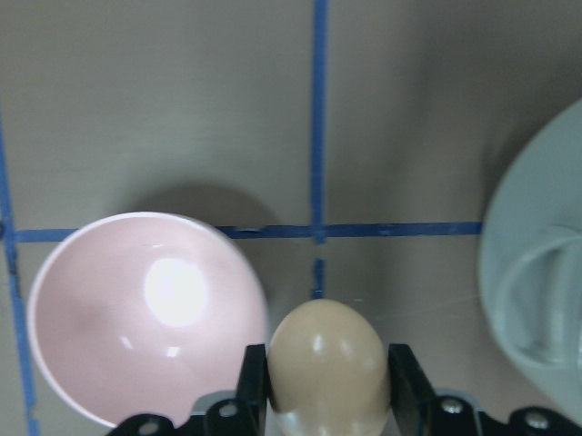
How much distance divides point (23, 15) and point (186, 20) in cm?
11.6

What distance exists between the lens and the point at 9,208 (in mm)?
321

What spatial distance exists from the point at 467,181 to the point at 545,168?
0.065 metres

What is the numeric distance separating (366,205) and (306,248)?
0.057 metres

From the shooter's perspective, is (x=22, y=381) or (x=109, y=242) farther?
(x=22, y=381)

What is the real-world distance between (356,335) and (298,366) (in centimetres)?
2.2

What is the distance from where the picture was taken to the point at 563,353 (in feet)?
0.697

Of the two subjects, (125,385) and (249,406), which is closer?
(249,406)

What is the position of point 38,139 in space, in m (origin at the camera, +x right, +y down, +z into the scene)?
(-0.189, -0.060, 0.312)

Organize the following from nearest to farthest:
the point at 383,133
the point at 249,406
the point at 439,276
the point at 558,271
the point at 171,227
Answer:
1. the point at 249,406
2. the point at 558,271
3. the point at 171,227
4. the point at 383,133
5. the point at 439,276

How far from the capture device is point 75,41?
299 mm

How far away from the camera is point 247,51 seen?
0.984 ft

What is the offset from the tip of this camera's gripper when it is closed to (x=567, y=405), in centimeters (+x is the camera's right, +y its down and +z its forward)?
(14.1, 4.7, 7.5)

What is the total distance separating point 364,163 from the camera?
12.39 inches

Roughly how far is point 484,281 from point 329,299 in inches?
4.47

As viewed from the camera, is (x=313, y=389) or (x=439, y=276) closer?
(x=313, y=389)

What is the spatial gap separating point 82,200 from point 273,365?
0.802 feet

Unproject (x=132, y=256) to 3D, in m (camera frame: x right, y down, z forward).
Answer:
(-0.120, 0.028, 0.314)

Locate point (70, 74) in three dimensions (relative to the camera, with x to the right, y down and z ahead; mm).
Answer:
(-160, -104, 303)

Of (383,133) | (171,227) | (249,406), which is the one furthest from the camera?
(383,133)

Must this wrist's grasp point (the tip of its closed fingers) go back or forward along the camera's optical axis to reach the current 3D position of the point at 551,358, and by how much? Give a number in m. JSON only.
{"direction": "forward", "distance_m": 0.059}

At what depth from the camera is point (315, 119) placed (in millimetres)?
309

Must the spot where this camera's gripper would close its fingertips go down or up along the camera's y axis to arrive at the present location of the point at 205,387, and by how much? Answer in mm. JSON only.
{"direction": "down", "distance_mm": 61}

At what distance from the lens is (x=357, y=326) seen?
0.475 ft

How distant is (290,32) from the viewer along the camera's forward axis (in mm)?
298

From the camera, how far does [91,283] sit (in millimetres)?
301

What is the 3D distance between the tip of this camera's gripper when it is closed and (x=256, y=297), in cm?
11.7
